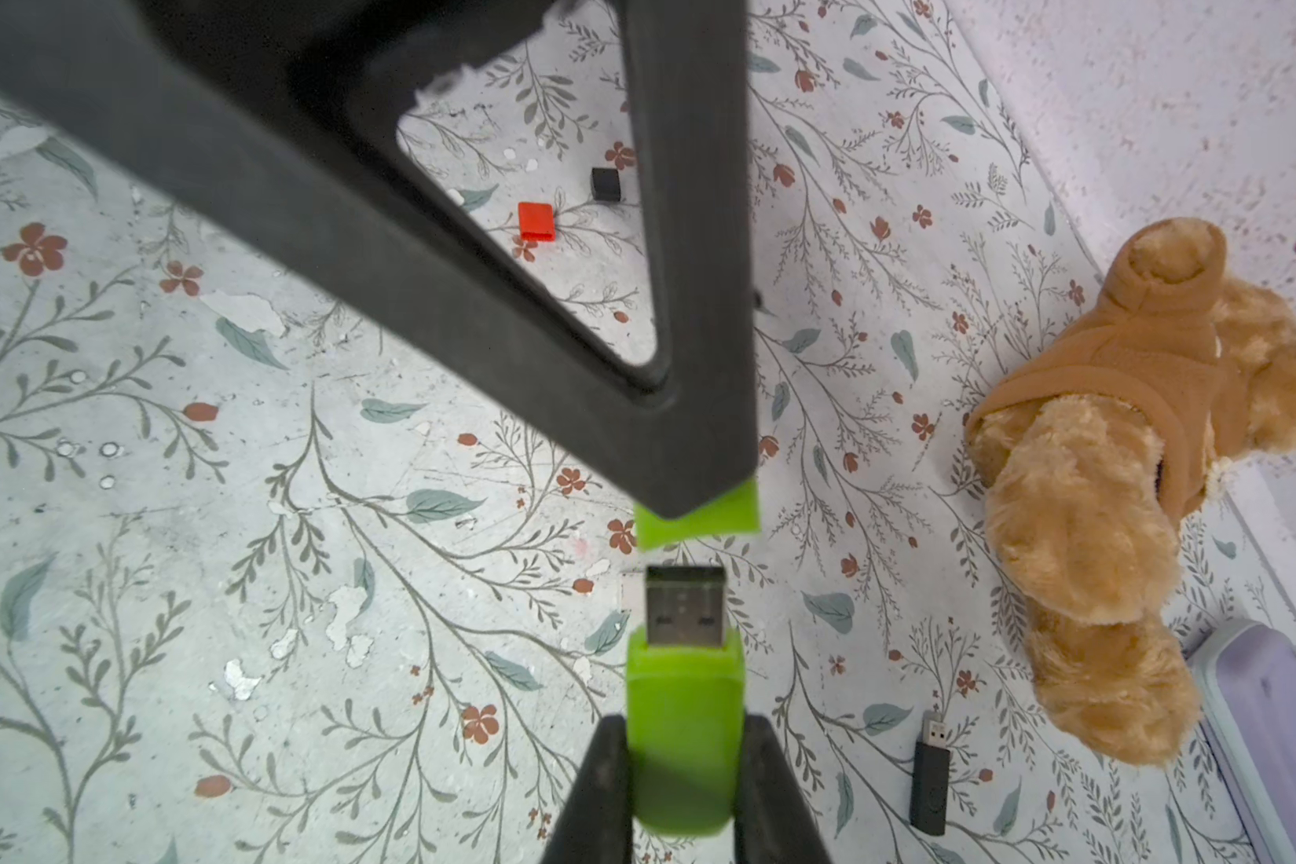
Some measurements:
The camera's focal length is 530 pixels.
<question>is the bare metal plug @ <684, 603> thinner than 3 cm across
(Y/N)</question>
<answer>Y</answer>
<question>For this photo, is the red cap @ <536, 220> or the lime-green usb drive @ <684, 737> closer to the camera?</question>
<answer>lime-green usb drive</answer>
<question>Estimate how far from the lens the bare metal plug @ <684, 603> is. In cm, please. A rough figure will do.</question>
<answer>8</answer>
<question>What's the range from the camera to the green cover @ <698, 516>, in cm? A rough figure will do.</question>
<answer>7</answer>
